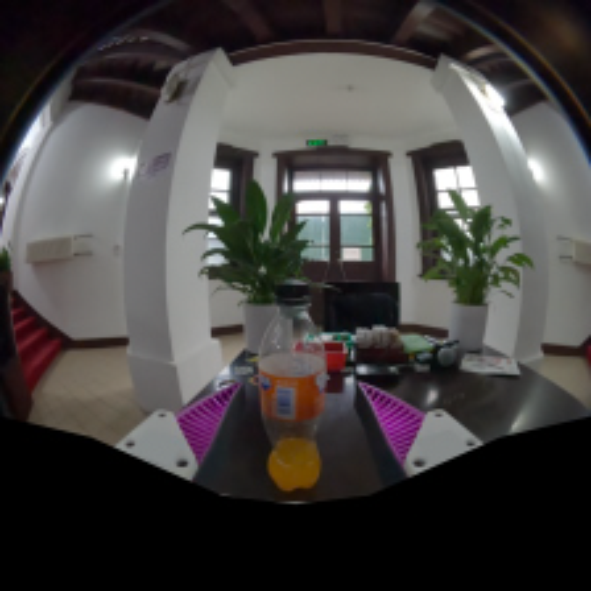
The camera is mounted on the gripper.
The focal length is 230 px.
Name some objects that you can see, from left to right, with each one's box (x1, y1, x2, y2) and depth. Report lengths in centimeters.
- green potted plant: [185, 182, 309, 354]; 64.7 cm
- red plastic box: [325, 343, 348, 372]; 55.1 cm
- black monitor: [325, 282, 398, 332]; 114.7 cm
- green potted plant: [417, 190, 533, 351]; 63.5 cm

